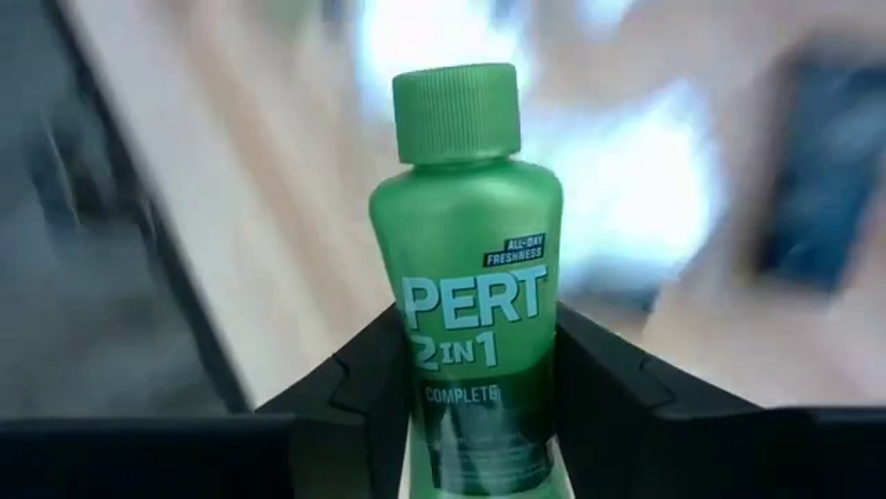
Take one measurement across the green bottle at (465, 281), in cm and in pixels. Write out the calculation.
Actual size: about 3.0 cm
Edges: (390, 283), (556, 280)
Size in pixels = sqrt((556 - 390)^2 + (283 - 280)^2) = 166 px
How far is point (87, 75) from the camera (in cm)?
33.1
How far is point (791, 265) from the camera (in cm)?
17.9
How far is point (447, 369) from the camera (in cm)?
7.9
